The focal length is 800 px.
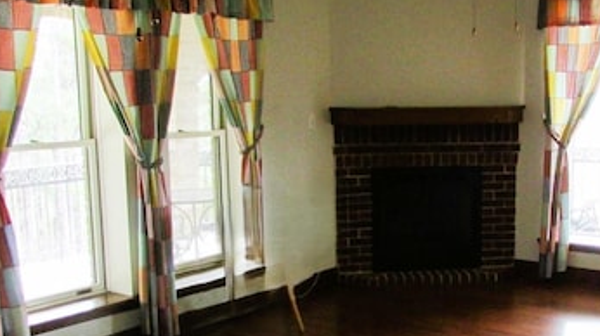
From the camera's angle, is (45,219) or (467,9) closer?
(45,219)

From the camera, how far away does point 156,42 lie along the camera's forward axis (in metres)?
4.75

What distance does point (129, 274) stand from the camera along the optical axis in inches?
191

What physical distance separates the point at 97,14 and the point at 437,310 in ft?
9.45

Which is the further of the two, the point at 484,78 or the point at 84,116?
the point at 484,78

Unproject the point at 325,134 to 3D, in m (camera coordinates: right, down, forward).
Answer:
(0.20, -0.26, 6.14)

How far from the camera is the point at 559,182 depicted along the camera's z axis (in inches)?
234

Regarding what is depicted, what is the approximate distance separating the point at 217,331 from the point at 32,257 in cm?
125

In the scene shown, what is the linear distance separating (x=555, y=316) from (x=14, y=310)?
3.32m

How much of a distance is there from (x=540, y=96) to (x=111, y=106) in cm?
324

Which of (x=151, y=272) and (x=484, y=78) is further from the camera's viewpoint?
(x=484, y=78)

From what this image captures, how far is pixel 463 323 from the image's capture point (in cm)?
514

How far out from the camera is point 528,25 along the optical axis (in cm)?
602

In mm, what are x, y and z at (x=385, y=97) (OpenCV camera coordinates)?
(663, -539, 6136)

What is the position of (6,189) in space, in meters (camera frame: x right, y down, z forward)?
(-1.52, 0.12, 4.39)

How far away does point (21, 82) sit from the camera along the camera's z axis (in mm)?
4144

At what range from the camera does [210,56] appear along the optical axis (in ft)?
16.7

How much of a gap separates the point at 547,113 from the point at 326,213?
1.86 m

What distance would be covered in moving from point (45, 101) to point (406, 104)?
8.80ft

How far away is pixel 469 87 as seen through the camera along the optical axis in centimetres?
614

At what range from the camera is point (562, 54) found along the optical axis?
5.86 m
